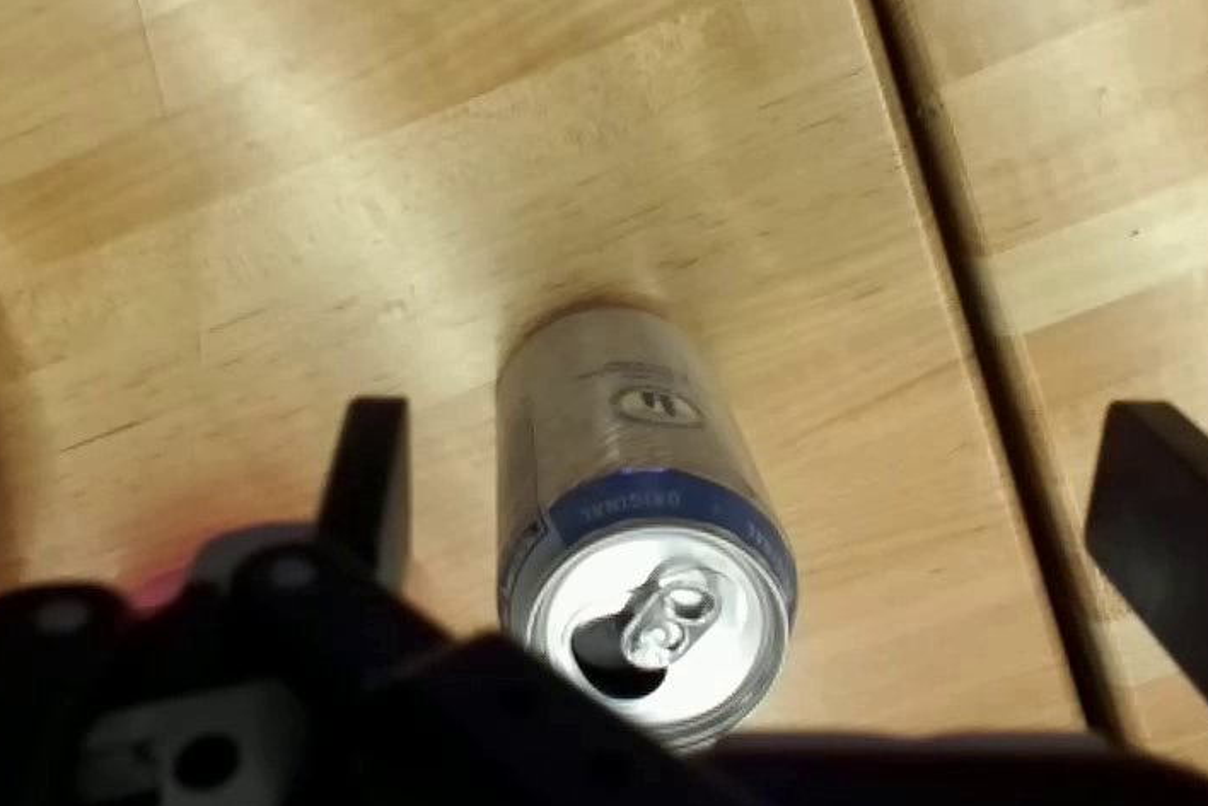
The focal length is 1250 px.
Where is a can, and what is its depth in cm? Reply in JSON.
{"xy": [649, 567], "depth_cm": 25.8}
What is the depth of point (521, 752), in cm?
8.4
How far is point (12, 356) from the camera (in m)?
0.361
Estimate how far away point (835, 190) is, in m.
0.353
